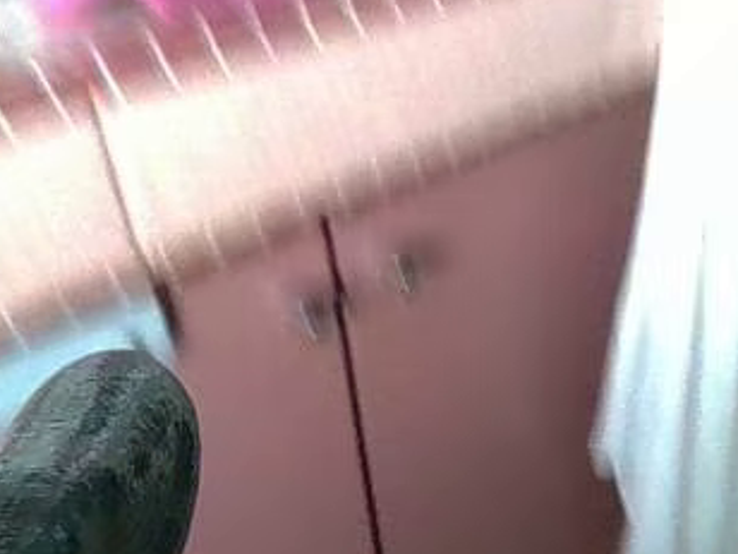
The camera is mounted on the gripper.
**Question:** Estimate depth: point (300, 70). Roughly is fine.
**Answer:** roughly 39 cm

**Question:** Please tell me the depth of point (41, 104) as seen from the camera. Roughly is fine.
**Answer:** roughly 35 cm

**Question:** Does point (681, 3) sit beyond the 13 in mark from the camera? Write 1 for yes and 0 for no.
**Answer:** 1

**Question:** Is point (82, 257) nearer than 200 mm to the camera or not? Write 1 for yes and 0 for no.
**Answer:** 0

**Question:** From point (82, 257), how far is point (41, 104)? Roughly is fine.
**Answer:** roughly 6 cm

